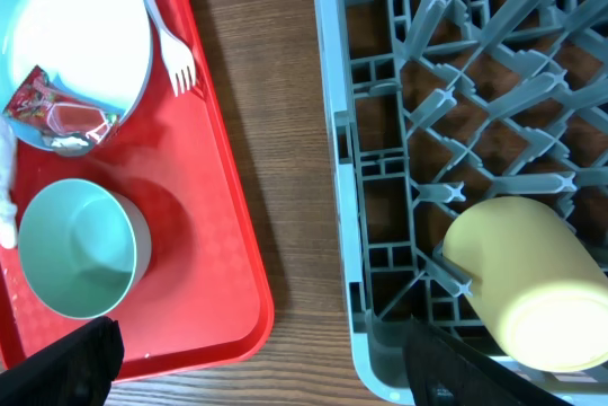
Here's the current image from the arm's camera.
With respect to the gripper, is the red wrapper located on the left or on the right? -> I'd say left.
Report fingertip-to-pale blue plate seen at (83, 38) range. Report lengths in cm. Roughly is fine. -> I estimate 36 centimeters.
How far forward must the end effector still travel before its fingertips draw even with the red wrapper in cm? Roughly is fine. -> 24 centimeters in the pointing direction.
